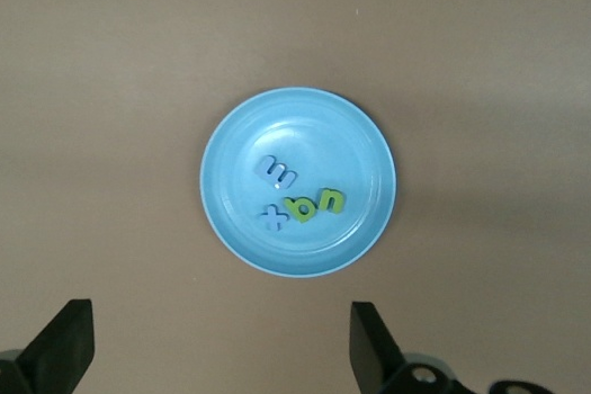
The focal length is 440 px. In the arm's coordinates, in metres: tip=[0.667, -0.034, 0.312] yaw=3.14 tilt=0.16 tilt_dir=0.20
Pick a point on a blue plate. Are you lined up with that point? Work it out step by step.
Blue plate: at (298, 170)
Spot straight below the gripper: (285, 185)
Gap right in the image ≈ 0.014 m
Gap up in the image ≈ 0.015 m
Image right, in the arm's axes = (cos(yaw), sin(yaw)) = (cos(3.14), sin(3.14)) = (-1.000, 0.002)
Image up, in the arm's axes = (-sin(yaw), cos(yaw)) = (-0.002, -1.000)
Move = gap right · image right + gap up · image up = 0.014 · (-1.000, 0.002) + 0.015 · (-0.002, -1.000) = (-0.014, -0.015) m
Goal = tip + move = (0.667, -0.034) + (-0.014, -0.015) = (0.653, -0.049) m
Length of the move = √((-0.014)² + (-0.015)²) = 0.021 m
Lined up (within 0.02 m)? 0.021 ≥ 0.02, so no
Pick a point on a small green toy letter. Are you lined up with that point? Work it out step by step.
Small green toy letter: at (294, 206)
Spot straight below the gripper: (285, 185)
Gap right in the image ≈ 0.009 m
Gap up in the image ≈ -0.023 m
Image right, in the arm's axes = (cos(yaw), sin(yaw)) = (cos(3.14), sin(3.14)) = (-1.000, 0.002)
Image up, in the arm's axes = (-sin(yaw), cos(yaw)) = (-0.002, -1.000)
Move = gap right · image right + gap up · image up = 0.009 · (-1.000, 0.002) + (-0.023) · (-0.002, -1.000) = (-0.009, 0.023) m
Goal = tip + move = (0.667, -0.034) + (-0.009, 0.023) = (0.658, -0.011) m
Length of the move = √((-0.009)² + 0.023²) = 0.025 m
Lined up (within 0.02 m)? 0.025 ≥ 0.02, so no
